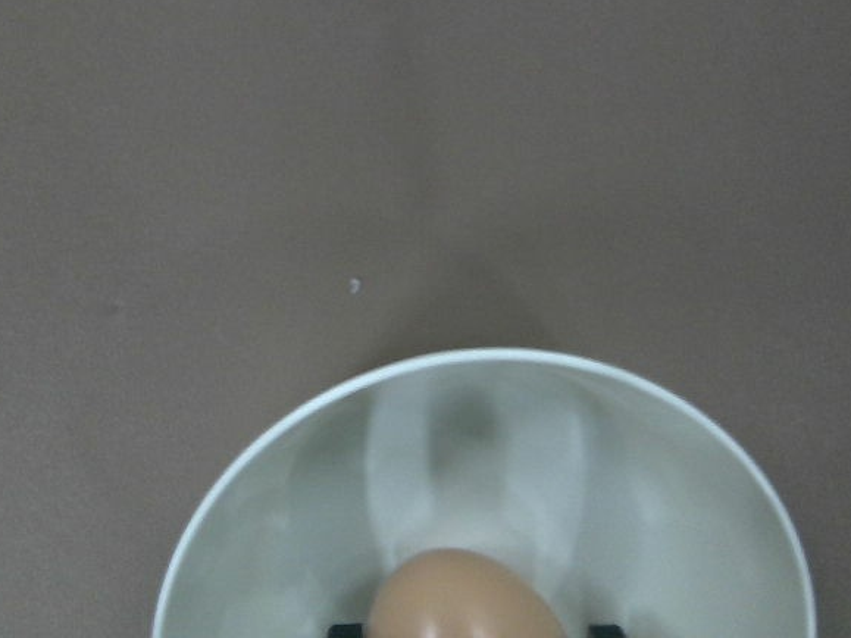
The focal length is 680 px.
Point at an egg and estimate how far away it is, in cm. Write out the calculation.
Position in the image: (444, 593)
Edges: (376, 593), (535, 593)
Size in pixels = 535 - 376 = 159 px
Actual size: about 3.6 cm
Distance = focal length * actual size / size in pixels = 680 * 3.6 / 159 = 15.4 cm
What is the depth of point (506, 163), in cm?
15.5
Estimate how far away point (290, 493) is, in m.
0.163
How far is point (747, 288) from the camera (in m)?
0.163
